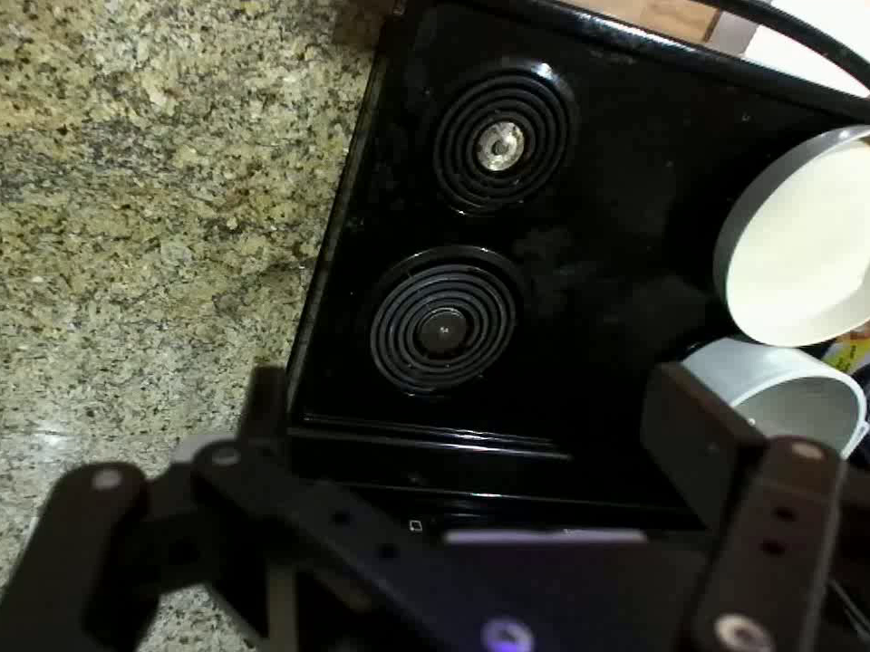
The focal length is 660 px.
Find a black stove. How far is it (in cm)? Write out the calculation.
Location: (570, 137)
Edge pixels: (513, 523), (662, 36)
Apparent size = √((662 - 513)² + (523 - 36)²) = 509 px
Physical size ≈ 59.9 cm
Depth = focal length · physical size / apparent size = 660 · 59.9 / 509 = 77.7 cm
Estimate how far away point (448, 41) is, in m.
0.638
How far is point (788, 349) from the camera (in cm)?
88.9
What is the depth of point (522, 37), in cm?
64.6
